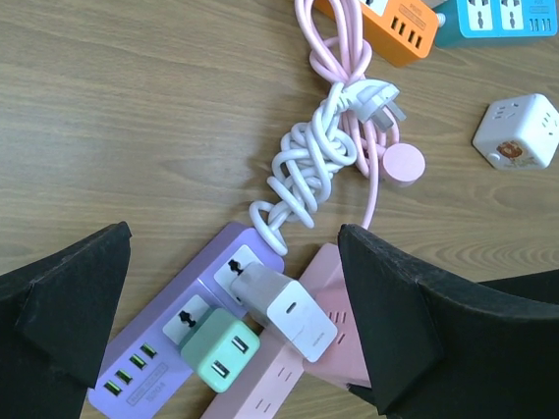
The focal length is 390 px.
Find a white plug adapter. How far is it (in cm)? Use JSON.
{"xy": [518, 134], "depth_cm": 37.3}
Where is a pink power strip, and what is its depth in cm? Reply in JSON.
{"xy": [264, 384], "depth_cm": 28.8}
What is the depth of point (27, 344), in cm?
8.1
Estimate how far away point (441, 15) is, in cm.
37.8
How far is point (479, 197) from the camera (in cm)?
42.8
